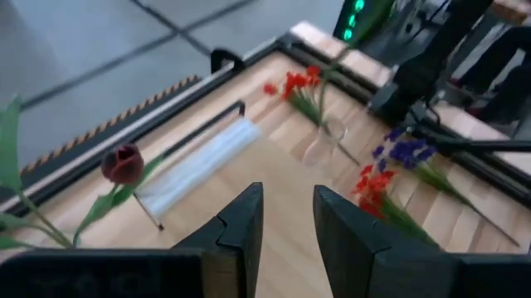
Suppose the photo is turned upside down. Does the green flower stem seen at (61, 239) end up nearer the bottom than the leaf seen at (13, 180)?
No.
If the image were rotated by four quarter turns, would the green flower stem seen at (61, 239) sit on the left or right?
Left.
